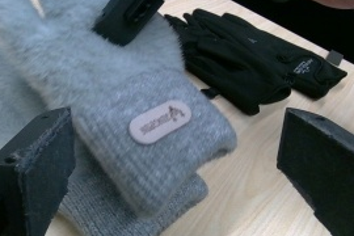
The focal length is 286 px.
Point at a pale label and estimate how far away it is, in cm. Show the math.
Pixel: (159, 122)
Opposite edges: (153, 109), (167, 134)
Size in pixels = √((167 − 153)² + (134 − 109)²) = 29 px
Physical size ≈ 1.5 cm
Depth = focal length × physical size ÷ size in pixels = 286 × 1.5 ÷ 29 = 14.8 cm
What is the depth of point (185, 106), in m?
0.150
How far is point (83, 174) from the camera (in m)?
0.176
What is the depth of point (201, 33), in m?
0.374
